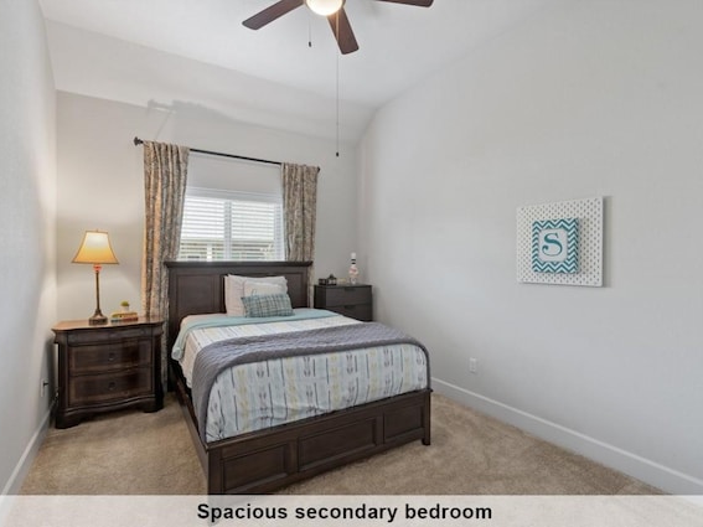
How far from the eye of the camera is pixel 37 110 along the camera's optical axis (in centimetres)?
249

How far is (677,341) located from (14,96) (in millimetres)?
3991

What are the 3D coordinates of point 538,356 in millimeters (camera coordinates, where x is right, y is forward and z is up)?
(1422, 2725, -707)

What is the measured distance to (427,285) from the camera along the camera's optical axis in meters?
3.71

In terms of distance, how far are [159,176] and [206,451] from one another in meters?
2.77

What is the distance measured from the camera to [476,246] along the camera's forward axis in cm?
319

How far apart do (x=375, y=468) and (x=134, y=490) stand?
1394mm

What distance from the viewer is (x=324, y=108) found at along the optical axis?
4206mm

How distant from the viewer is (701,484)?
1953mm

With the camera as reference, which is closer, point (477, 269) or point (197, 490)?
point (197, 490)

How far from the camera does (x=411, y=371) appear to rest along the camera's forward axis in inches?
97.8

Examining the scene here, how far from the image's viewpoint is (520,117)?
2833mm

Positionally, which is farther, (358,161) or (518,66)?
(358,161)

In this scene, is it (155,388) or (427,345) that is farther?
(427,345)

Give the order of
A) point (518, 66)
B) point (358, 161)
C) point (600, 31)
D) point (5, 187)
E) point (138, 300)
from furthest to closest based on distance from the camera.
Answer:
point (358, 161) > point (138, 300) > point (518, 66) > point (600, 31) > point (5, 187)

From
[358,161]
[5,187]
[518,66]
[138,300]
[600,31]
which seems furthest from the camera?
[358,161]

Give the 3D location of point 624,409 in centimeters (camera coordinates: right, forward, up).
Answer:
(172, 227, -92)

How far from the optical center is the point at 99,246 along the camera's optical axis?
301 cm

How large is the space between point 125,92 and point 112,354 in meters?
2.45

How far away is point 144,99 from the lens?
3500mm

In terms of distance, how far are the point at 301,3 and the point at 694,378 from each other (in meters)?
3.15

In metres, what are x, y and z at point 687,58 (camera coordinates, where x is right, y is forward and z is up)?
(1.86, 2.00, 1.14)

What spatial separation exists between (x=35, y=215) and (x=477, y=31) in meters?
3.63
